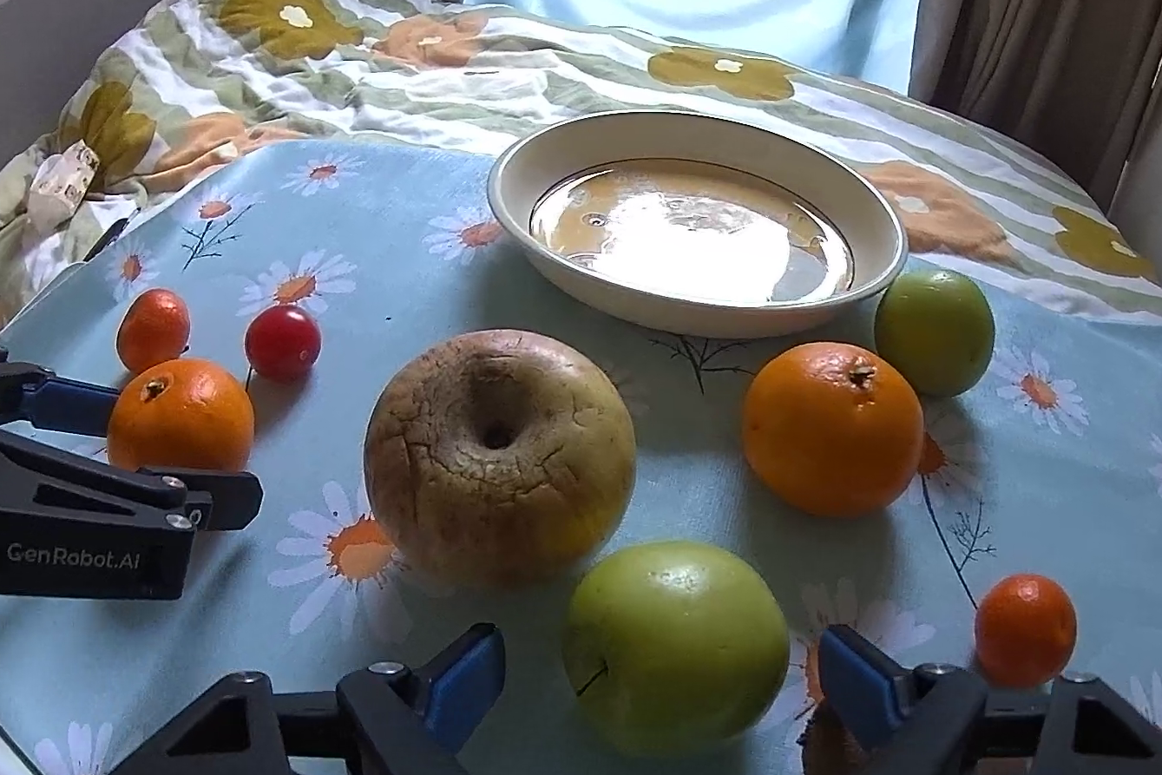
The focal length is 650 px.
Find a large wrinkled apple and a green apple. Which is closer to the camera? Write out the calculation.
Large wrinkled apple: pixel (501, 439), depth ~ 15.8 cm
Green apple: pixel (674, 643), depth ~ 13.3 cm
Depths: 13.3 < 15.8
Answer: green apple
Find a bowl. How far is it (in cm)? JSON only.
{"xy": [689, 224], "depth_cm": 31.1}
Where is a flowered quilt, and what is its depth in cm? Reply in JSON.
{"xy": [240, 63], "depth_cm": 79.3}
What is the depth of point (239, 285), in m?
0.265
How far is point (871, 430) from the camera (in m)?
0.187
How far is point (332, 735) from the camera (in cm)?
8.1
